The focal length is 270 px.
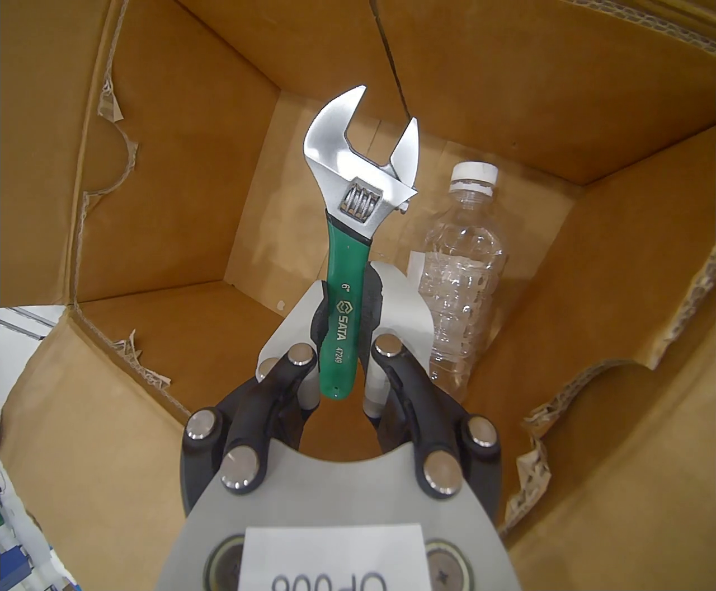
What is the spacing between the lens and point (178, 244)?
0.260 m

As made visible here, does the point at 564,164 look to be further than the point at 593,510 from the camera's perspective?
Yes

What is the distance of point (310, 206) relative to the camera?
273 millimetres

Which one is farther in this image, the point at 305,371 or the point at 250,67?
the point at 250,67

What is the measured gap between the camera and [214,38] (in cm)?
19.3

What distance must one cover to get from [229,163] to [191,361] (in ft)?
0.621

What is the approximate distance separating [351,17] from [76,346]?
0.258 meters

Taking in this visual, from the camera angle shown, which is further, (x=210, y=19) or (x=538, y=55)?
(x=210, y=19)

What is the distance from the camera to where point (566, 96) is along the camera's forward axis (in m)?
0.111

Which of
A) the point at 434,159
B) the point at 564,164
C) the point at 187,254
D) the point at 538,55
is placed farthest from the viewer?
the point at 187,254

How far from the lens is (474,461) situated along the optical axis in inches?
2.36

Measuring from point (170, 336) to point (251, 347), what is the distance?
64mm

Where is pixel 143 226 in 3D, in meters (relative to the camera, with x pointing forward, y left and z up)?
(0.222, 0.173, 0.052)

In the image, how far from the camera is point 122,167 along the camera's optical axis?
18.8cm

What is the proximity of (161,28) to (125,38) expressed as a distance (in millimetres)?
26

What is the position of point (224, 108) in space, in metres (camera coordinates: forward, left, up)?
(0.231, 0.109, 0.159)

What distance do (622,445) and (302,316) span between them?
11.4 centimetres

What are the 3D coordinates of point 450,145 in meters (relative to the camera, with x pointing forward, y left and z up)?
(0.219, -0.085, 0.118)

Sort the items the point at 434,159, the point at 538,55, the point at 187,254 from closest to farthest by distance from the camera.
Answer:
the point at 538,55 → the point at 434,159 → the point at 187,254

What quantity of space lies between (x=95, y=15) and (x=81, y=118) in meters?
0.060

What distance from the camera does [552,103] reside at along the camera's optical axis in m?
0.120

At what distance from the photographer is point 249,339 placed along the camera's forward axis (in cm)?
25.0

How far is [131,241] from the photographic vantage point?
21.9 cm
